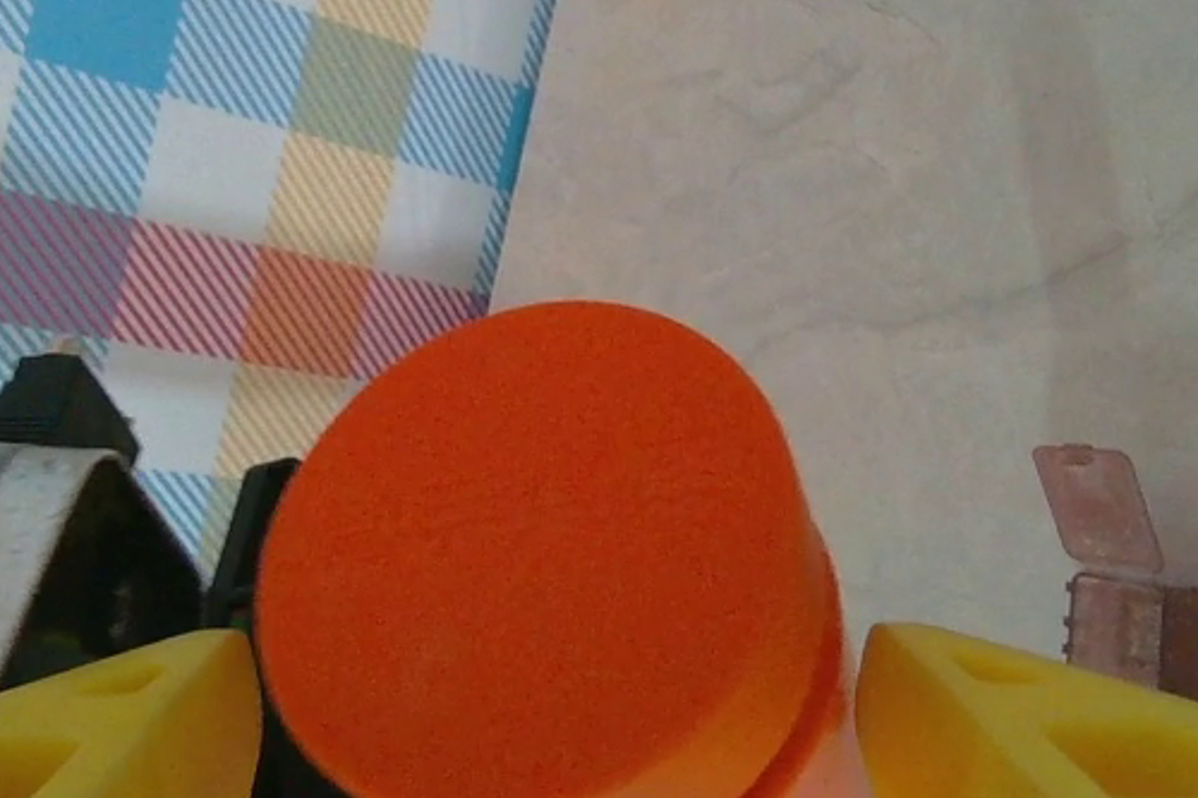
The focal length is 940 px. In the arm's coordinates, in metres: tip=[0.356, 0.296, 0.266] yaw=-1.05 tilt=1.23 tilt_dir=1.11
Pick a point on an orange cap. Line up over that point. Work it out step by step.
Orange cap: pixel (545, 607)
Spot straight below the gripper: (552, 677)
Offset right in the picture ≈ 0.016 m
Offset up in the picture ≈ 0.004 m
Picture right, in the arm's axes = (cos(yaw), sin(yaw)) = (cos(-1.05), sin(-1.05)) = (0.498, -0.867)
Picture up, in the arm's axes = (-sin(yaw), cos(yaw)) = (0.867, 0.498)
Move = offset right × picture right + offset up × picture up = 0.016 × (0.498, -0.867) + 0.004 × (0.867, 0.498) = (0.011, -0.012) m
Goal = tip + move = (0.356, 0.296) + (0.011, -0.012) = (0.367, 0.284) m
Distance to move = √(0.011² + (-0.012)²) = 0.016 m
Lined up before moving (within 0.02 m)? 0.016 < 0.02, so yes
